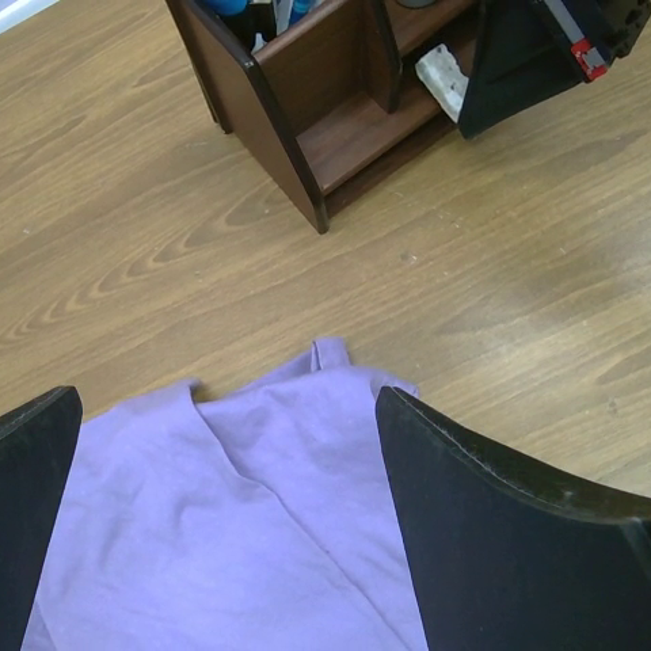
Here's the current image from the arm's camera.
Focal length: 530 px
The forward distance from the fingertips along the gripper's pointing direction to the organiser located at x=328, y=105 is 25.6cm.
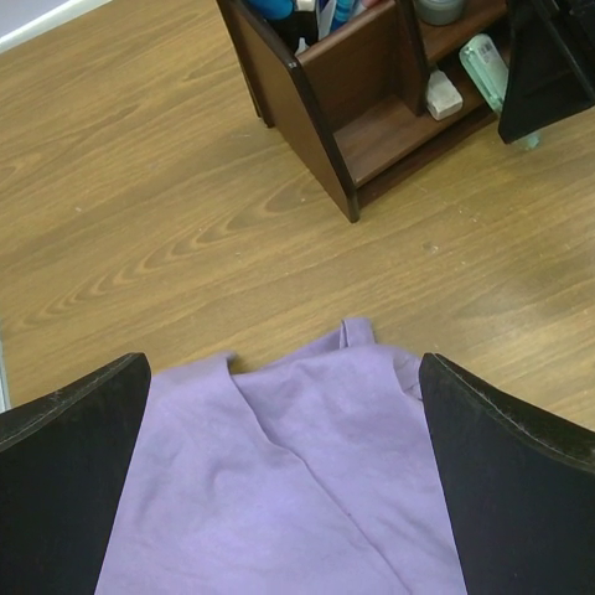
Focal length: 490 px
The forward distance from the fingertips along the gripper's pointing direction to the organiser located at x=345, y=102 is 24.2cm.
